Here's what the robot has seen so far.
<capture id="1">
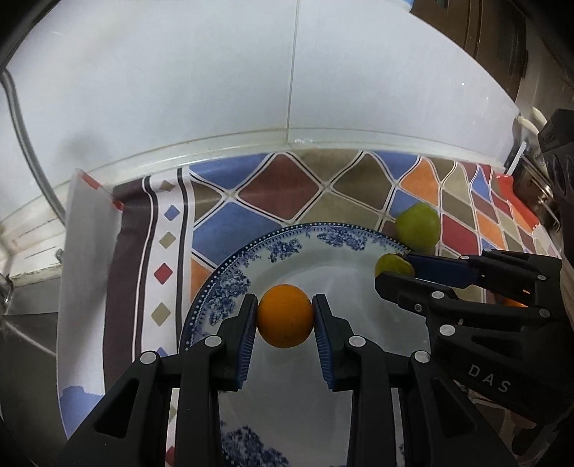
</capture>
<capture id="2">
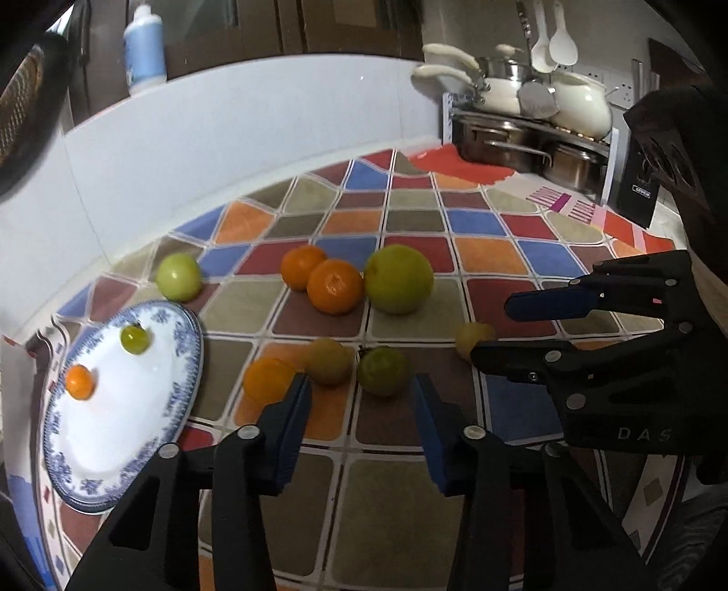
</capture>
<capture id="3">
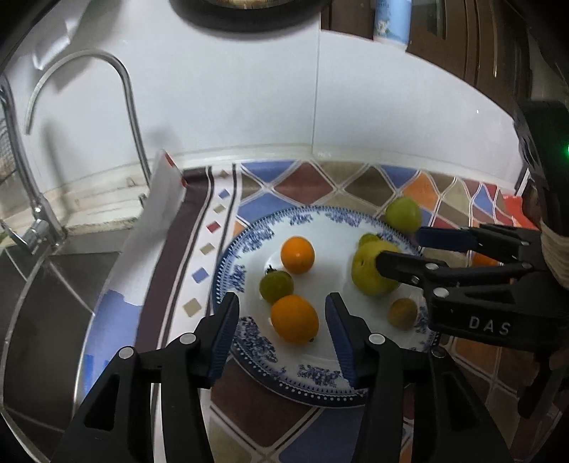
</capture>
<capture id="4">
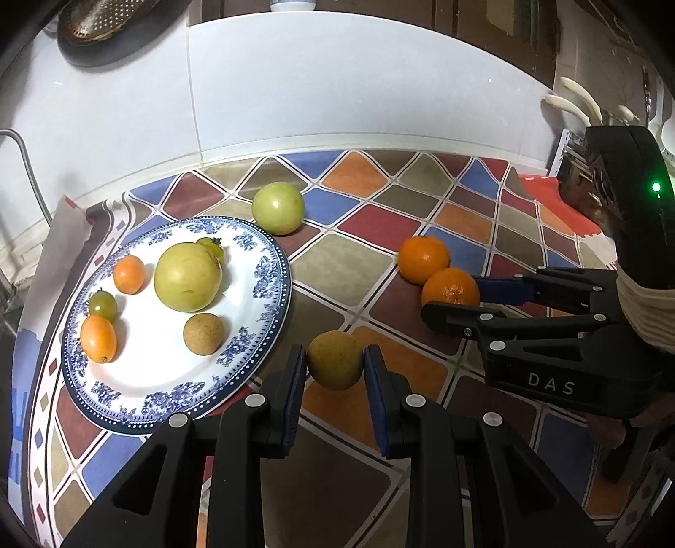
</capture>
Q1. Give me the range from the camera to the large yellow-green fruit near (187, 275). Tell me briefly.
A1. It's about 14.6 cm away.

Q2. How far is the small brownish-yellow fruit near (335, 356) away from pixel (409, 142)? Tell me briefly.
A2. Estimated: 35.9 cm.

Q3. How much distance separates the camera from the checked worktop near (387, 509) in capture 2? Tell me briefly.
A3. 10.8 cm.

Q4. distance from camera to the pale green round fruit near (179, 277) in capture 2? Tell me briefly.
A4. It's about 22.4 cm away.

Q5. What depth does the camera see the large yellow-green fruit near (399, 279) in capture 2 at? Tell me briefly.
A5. Somewhere near 17.9 cm.

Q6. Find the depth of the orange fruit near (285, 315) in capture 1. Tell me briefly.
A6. Maybe 10.2 cm.

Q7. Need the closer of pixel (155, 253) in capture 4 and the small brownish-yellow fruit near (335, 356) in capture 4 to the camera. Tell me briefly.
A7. Pretty sure it's the small brownish-yellow fruit near (335, 356) in capture 4.

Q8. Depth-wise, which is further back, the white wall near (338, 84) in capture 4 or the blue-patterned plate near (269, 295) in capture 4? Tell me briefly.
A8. The white wall is further.

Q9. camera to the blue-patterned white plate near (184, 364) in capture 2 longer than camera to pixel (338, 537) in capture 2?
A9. Yes

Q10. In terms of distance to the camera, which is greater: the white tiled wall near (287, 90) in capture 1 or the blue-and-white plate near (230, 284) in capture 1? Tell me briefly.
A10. The white tiled wall lies farther out.

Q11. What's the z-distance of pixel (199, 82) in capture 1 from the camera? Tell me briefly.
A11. Pixel (199, 82) in capture 1 sits about 15.2 cm away.

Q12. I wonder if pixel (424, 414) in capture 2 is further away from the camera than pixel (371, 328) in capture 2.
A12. No

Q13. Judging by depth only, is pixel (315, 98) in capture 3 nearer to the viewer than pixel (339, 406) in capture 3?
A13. No

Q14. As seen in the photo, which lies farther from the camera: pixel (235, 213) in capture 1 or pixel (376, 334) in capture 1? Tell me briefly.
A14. Pixel (235, 213) in capture 1, I'd say.

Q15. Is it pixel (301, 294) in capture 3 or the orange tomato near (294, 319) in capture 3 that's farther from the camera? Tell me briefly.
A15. Pixel (301, 294) in capture 3 lies farther out.

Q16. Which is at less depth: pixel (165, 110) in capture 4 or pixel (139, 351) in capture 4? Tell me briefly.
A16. That's pixel (139, 351) in capture 4.

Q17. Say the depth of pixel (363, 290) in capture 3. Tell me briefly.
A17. About 17.5 cm.

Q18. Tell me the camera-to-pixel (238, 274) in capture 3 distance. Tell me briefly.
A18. 19.3 cm, roughly.

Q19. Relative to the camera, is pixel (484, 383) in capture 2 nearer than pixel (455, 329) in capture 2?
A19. Yes

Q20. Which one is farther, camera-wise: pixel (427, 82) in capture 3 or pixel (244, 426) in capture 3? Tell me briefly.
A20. Looks like pixel (427, 82) in capture 3.

